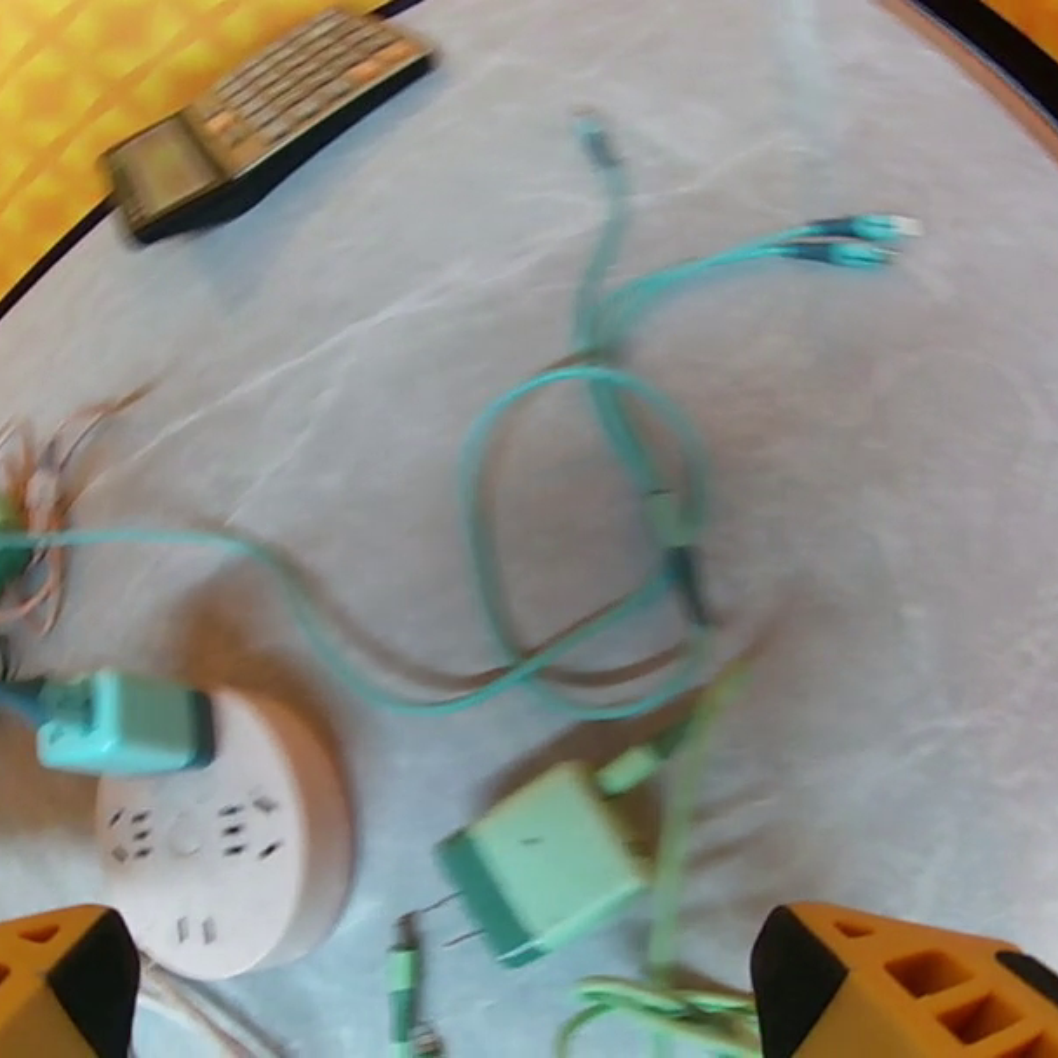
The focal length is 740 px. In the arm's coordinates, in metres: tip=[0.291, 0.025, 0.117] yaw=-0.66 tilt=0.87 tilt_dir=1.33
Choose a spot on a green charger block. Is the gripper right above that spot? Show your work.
Green charger block: at (542, 869)
Spot straight below the gripper: (604, 865)
Error right in the picture ≈ -0.016 m
Error up in the picture ≈ 0.000 m
Picture right, in the arm's axes = (cos(yaw), sin(yaw)) = (cos(-0.66), sin(-0.66)) = (0.790, -0.613)
Picture up, in the arm's axes = (-sin(yaw), cos(yaw)) = (0.613, 0.790)
Move = error right × picture right + error up × picture up = -0.016 × (0.790, -0.613) + 0.000 × (0.613, 0.790) = (-0.013, 0.010) m
New position = tip + move = (0.291, 0.025) + (-0.013, 0.010) = (0.278, 0.035) m
Length of the move = √((-0.013)² + 0.010²) = 0.016 m
Lined up (within 0.02 m)? 0.016 < 0.02, so yes
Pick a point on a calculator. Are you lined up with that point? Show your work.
Calculator: at (199, 167)
Spot straight below the gripper: (604, 865)
Error right in the picture ≈ -0.182 m
Error up in the picture ≈ 0.321 m
Picture right, in the arm's axes = (cos(yaw), sin(yaw)) = (cos(-0.66), sin(-0.66)) = (0.790, -0.613)
Picture up, in the arm's axes = (-sin(yaw), cos(yaw)) = (0.613, 0.790)
Move = error right × picture right + error up × picture up = -0.182 × (0.790, -0.613) + 0.321 × (0.613, 0.790) = (0.053, 0.365) m
New position = tip + move = (0.291, 0.025) + (0.053, 0.365) = (0.344, 0.390) m
Length of the move = √(0.053² + 0.365²) = 0.369 m
Lined up (within 0.02 m)? 0.369 ≥ 0.02, so no
